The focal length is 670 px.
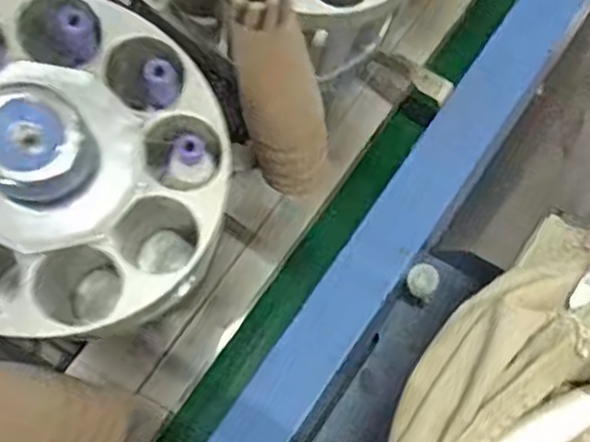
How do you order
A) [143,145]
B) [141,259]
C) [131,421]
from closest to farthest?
1. [143,145]
2. [141,259]
3. [131,421]

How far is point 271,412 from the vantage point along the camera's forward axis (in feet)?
3.132

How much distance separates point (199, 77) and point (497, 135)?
69.4 centimetres

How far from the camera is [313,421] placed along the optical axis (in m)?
1.063

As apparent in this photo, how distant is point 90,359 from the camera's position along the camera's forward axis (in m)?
1.092

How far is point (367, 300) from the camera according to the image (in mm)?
991

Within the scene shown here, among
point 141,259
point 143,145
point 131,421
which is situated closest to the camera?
point 143,145

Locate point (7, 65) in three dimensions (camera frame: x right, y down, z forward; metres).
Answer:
(-0.201, -0.108, 0.534)

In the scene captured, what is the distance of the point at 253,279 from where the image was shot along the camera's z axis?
1136mm

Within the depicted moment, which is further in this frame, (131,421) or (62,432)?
(131,421)

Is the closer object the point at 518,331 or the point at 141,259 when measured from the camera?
the point at 518,331

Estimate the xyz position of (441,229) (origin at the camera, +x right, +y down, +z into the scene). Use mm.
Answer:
(240, 15, 1083)

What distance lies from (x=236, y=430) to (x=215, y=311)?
22.4 cm

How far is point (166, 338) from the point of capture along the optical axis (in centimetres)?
109.4

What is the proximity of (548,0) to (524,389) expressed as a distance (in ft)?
2.715

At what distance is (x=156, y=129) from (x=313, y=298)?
0.526m

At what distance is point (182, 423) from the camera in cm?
110.5

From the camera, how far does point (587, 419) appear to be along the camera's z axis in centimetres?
59.6

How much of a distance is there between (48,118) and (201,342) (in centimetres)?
68.5

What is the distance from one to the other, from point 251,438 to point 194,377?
7.72 inches

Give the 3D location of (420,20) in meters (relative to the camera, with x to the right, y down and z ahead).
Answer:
(0.235, -0.368, 1.265)

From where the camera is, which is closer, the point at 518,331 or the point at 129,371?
the point at 518,331

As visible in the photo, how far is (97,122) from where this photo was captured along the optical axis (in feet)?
1.753
